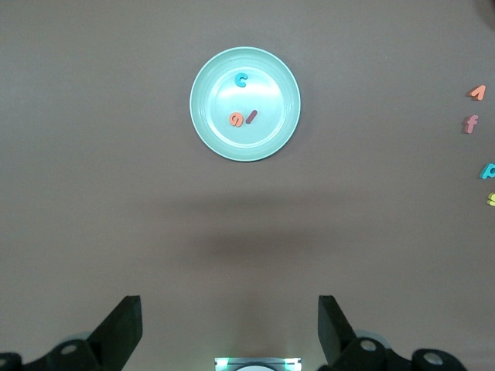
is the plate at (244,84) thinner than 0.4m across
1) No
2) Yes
2) Yes
